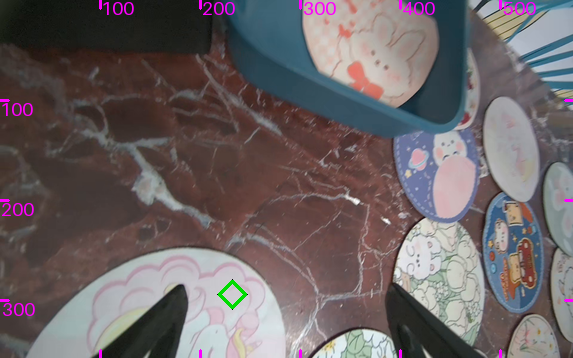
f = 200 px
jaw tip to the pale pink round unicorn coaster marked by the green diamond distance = 100 mm
